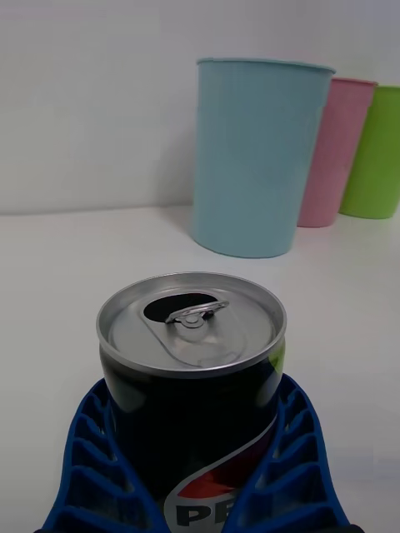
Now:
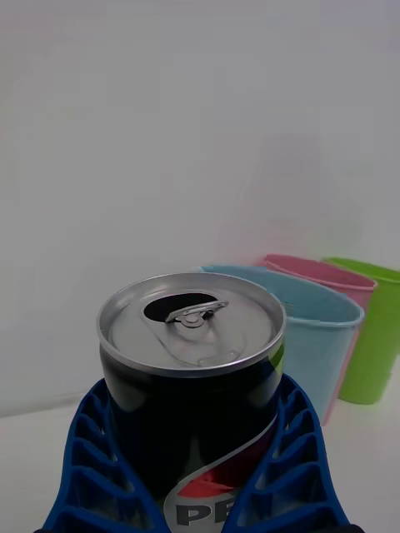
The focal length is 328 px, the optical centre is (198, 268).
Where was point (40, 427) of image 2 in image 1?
[98, 216]
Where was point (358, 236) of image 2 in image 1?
[384, 62]
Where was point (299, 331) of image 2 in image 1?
[269, 69]
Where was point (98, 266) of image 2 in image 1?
[127, 83]
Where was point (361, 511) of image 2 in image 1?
[340, 257]
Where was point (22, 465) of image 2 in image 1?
[88, 228]
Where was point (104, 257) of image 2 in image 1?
[131, 75]
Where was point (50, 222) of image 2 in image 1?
[84, 40]
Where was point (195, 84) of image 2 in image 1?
out of view
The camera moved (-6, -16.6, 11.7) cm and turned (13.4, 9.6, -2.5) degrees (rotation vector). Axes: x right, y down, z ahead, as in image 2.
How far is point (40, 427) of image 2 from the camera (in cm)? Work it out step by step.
In image 1: (98, 216)
Lens distortion: small
With the camera's turn undone = (98, 216) rotated by (-13.4, -9.6, 2.5) degrees = (36, 287)
Parallax in y = 287 - 427 = -140 px
Pixels from centre = 287 - 268 = 19 px
Depth = (focal length · move down - pixels from centre · move ahead) / parallax = (328 · (-16.6) - 19 · 11.7) / (-140) = (-5444.8 - 222.3) / (-140) = -5667.1 / (-140) = 40.5 cm
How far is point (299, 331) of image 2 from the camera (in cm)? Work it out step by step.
In image 1: (269, 69)
Lens distortion: small
With the camera's turn undone = (269, 69) rotated by (-13.4, -9.6, 2.5) degrees = (215, 167)
Parallax in y = 167 - 331 = -164 px
Pixels from centre = 167 - 268 = -101 px
Depth = (focal length · move down - pixels from centre · move ahead) / parallax = (328 · (-16.6) - (-101) · 11.7) / (-164) = (-5444.8 - (-1181.7)) / (-164) = -4263.1 / (-164) = 26.0 cm
